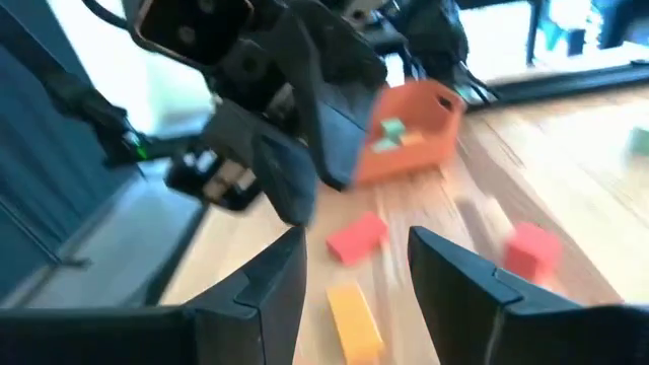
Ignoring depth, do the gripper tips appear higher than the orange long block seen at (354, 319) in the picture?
Yes.
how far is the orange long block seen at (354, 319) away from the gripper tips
Estimated at 6.9 inches.
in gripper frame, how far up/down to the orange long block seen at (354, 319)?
Shift 5.4 inches down.
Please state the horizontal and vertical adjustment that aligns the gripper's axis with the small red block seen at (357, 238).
Move the gripper 0.6 inches right and 4.5 inches down.
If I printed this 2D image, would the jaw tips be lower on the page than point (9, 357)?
No.
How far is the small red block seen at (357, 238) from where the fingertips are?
About 9.0 inches straight-line.
